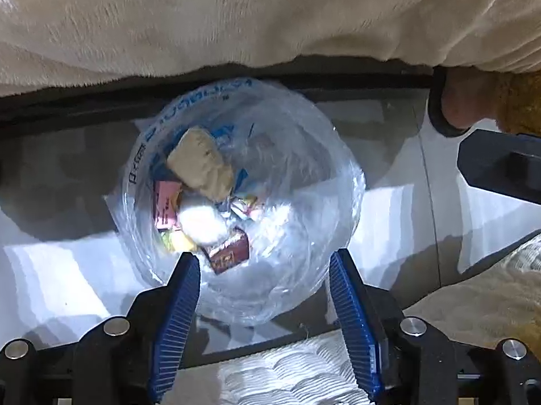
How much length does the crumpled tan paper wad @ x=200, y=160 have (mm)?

94

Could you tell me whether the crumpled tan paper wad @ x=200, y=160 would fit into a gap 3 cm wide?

No.

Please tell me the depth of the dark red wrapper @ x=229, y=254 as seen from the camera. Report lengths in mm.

457

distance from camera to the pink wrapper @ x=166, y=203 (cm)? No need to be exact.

44

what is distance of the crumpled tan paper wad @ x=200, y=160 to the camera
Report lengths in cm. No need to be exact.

44

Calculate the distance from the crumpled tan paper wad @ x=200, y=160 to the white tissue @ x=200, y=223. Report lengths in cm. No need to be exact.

8

